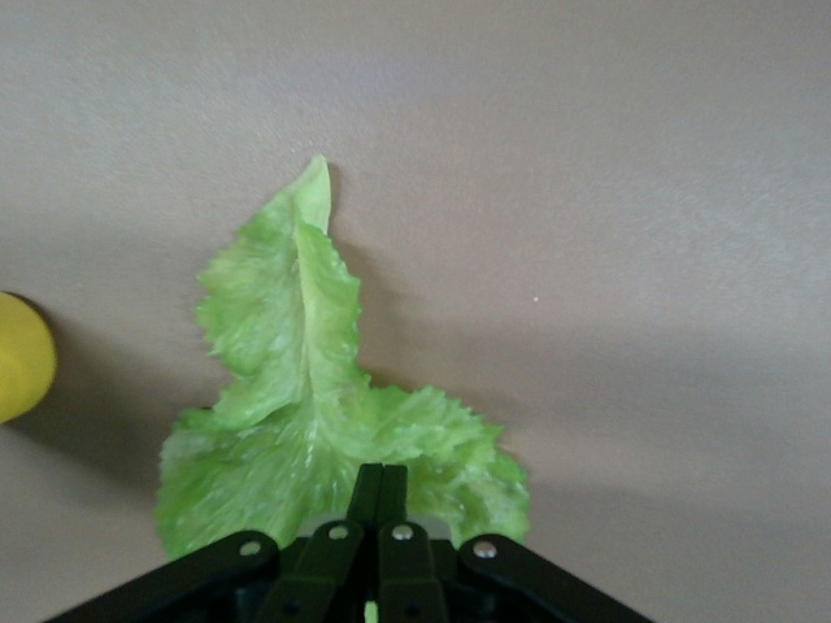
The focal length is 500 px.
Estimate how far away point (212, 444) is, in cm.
17.1
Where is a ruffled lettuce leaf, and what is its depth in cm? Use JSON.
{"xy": [312, 390], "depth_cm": 17.1}
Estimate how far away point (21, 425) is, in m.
0.18
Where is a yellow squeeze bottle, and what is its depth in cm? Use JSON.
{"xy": [20, 357], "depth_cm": 15.7}
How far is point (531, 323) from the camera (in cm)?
17.4
